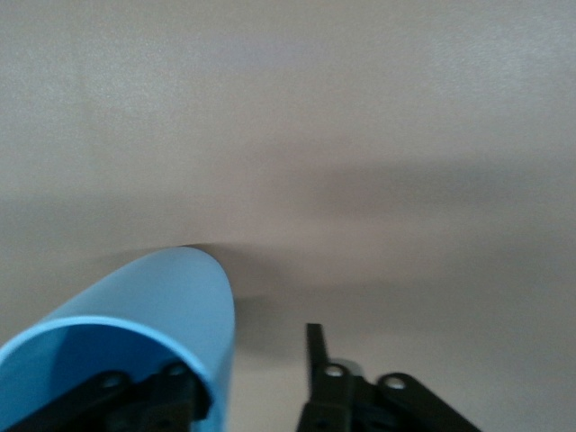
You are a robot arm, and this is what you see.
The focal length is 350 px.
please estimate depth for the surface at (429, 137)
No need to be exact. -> approximately 8 inches
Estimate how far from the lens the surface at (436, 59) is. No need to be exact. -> approximately 7 inches
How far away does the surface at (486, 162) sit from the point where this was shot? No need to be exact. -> approximately 8 inches
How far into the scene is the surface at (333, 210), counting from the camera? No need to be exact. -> approximately 8 inches
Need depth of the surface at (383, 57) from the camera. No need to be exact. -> approximately 7 inches
